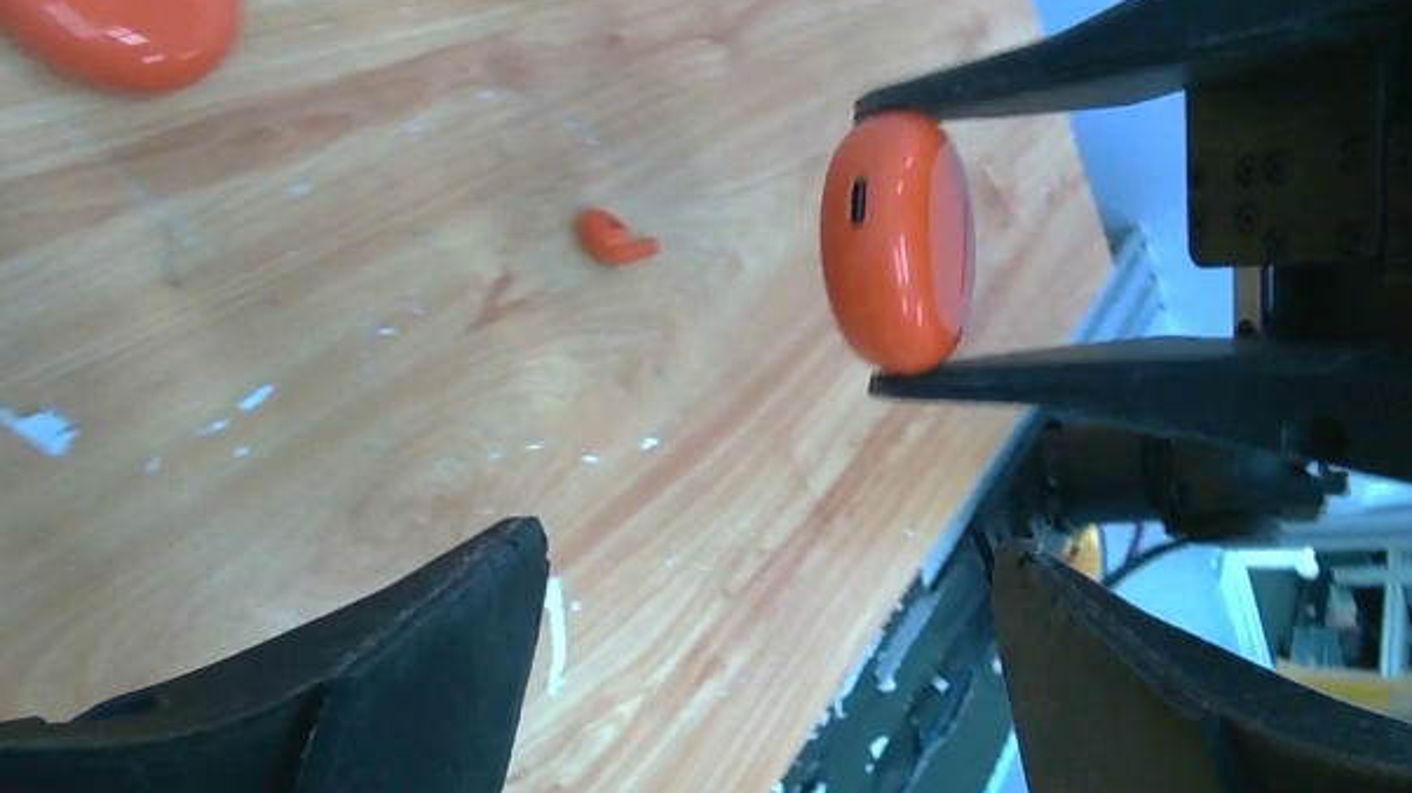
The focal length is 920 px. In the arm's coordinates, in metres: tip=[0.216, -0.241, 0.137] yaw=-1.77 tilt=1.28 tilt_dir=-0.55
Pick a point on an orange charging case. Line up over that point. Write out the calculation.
Orange charging case: pixel (894, 219)
Spot straight below the gripper: (381, 573)
Error right in the picture ≈ 0.010 m
Error up in the picture ≈ 0.054 m
Picture right, in the arm's axes = (cos(yaw), sin(yaw)) = (cos(-1.77), sin(-1.77)) = (-0.198, -0.980)
Picture up, in the arm's axes = (-sin(yaw), cos(yaw)) = (0.980, -0.198)
Move = error right × picture right + error up × picture up = 0.010 × (-0.198, -0.980) + 0.054 × (0.980, -0.198) = (0.051, -0.020) m
New position = tip + move = (0.216, -0.241) + (0.051, -0.020) = (0.267, -0.261) m
Distance to move = √(0.051² + (-0.020)²) = 0.055 m
Already lined up (within 0.02 m)? 0.055 ≥ 0.02, so no
